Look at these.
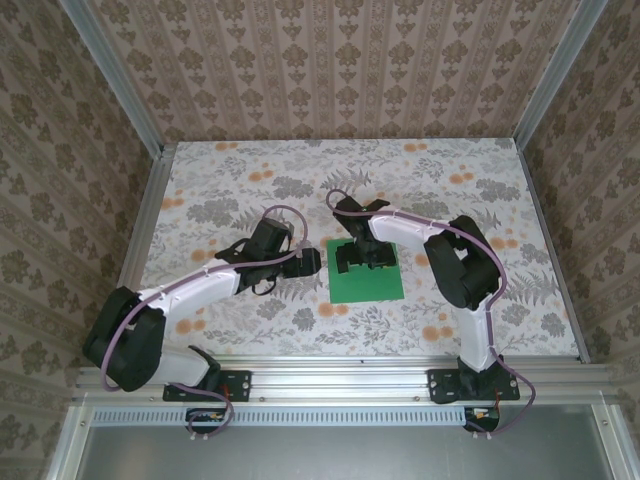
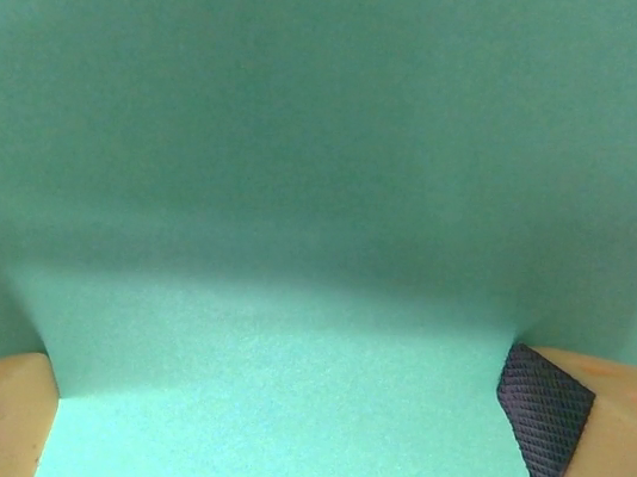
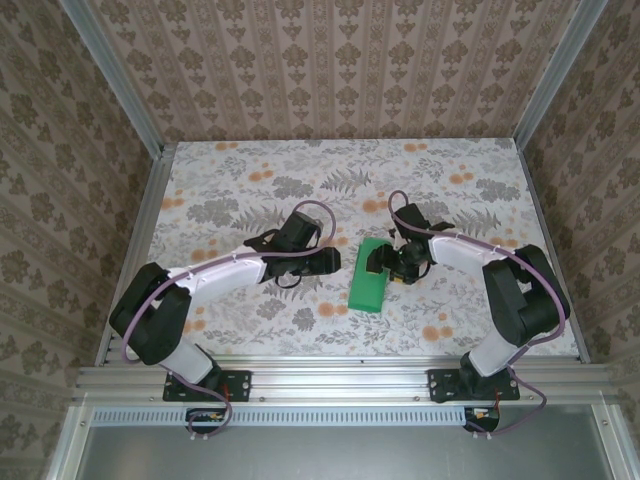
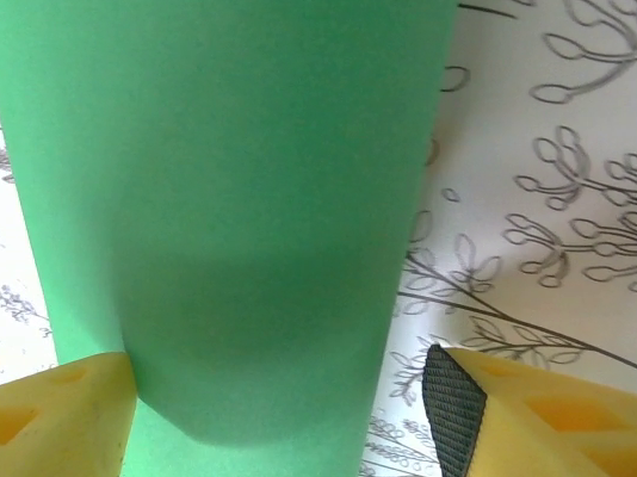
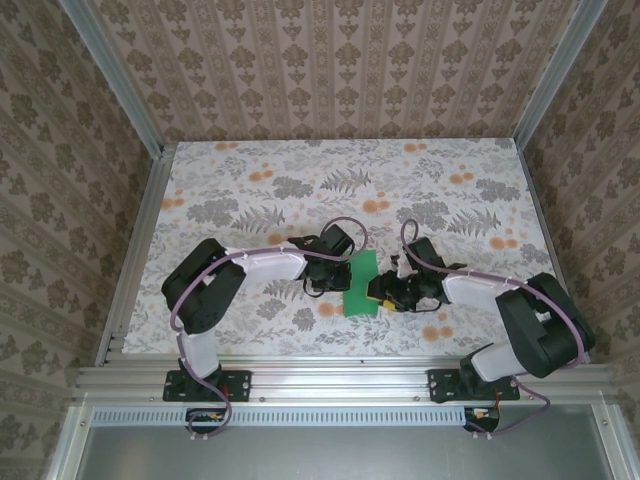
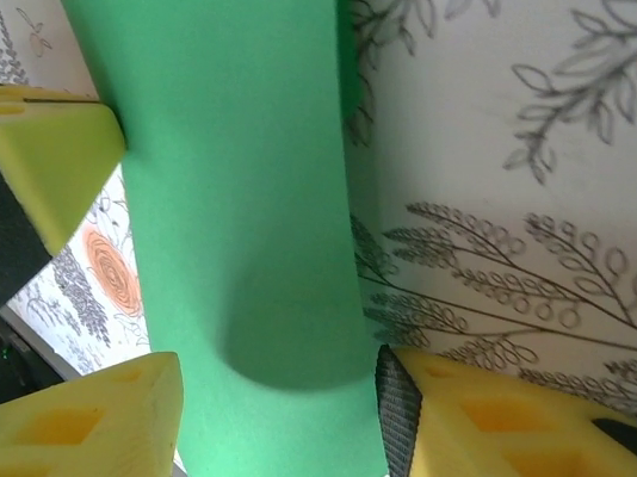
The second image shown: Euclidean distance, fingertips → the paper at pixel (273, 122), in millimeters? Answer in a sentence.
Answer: The gap from the gripper tips to the paper at pixel (273, 122) is around 51 millimetres.
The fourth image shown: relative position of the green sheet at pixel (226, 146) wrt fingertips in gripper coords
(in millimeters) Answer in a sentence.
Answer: The fingertips will meet the green sheet at pixel (226, 146) after a gripper-frame move of 8 millimetres left, 50 millimetres up and 7 millimetres back.
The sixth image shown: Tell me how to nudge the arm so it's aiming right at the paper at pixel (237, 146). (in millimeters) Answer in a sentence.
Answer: For the TCP to aim directly at the paper at pixel (237, 146), the required in-plane correction is 9 millimetres left and 40 millimetres up.
